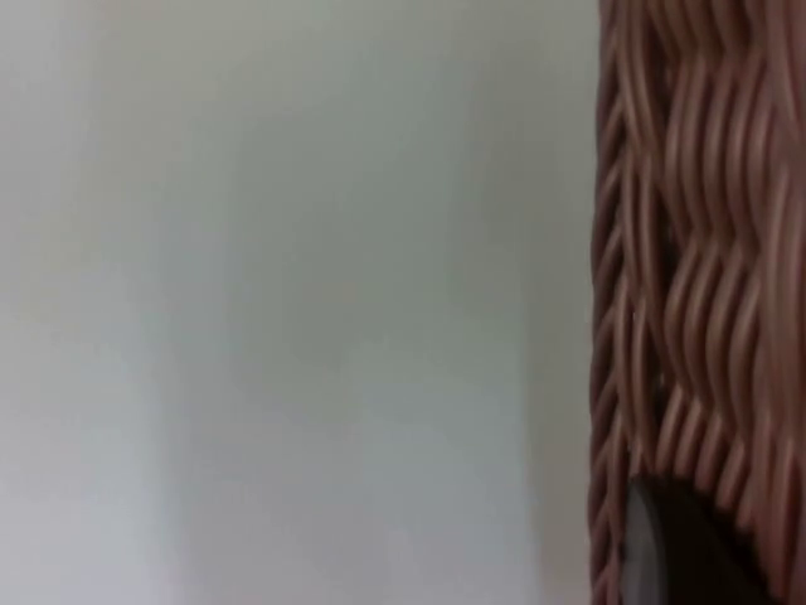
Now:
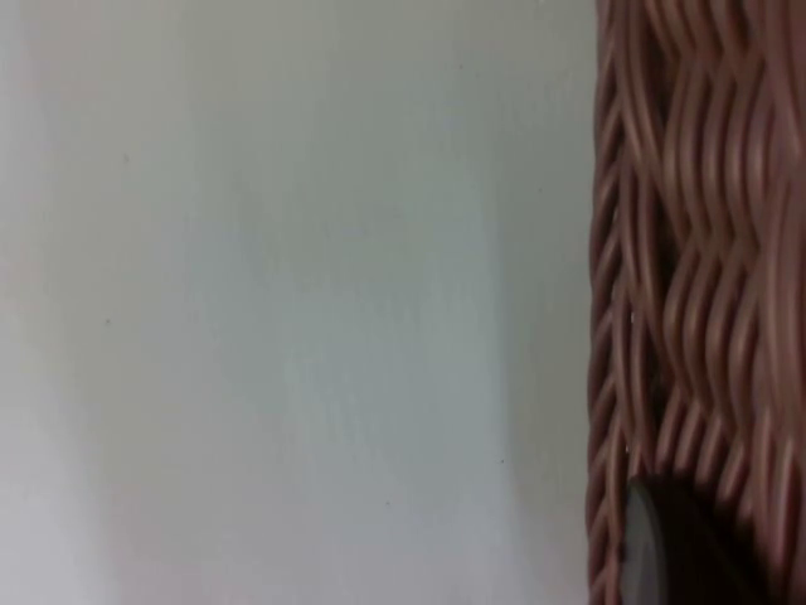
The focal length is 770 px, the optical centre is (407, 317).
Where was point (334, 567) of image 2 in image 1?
out of view
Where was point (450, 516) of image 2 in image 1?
out of view
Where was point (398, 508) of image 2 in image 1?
out of view
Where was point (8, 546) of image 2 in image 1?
out of view
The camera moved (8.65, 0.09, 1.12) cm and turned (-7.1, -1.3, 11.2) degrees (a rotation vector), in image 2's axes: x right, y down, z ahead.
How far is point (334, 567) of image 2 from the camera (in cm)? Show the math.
Match in image 1: out of view, so can't triangulate
Depth by eye ≈ 22.5 cm
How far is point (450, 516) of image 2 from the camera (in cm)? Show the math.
Match in image 1: out of view, so can't triangulate
Depth by eye ≈ 23.8 cm
